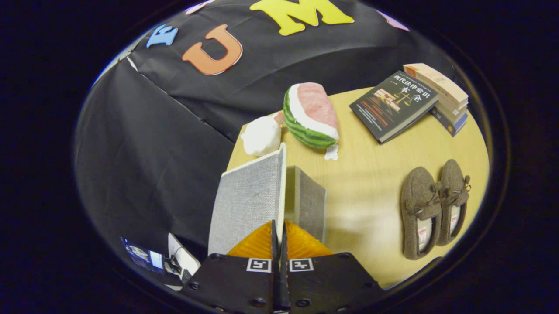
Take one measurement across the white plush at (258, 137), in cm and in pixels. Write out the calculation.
Physical span ≈ 14.2 cm
Endpoints: (243, 143), (281, 129)
Span in pixels = √((281 - 243)² + (143 - 129)²) = 40 px
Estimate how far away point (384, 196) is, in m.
0.25
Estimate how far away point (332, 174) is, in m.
0.35
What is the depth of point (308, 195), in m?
0.23
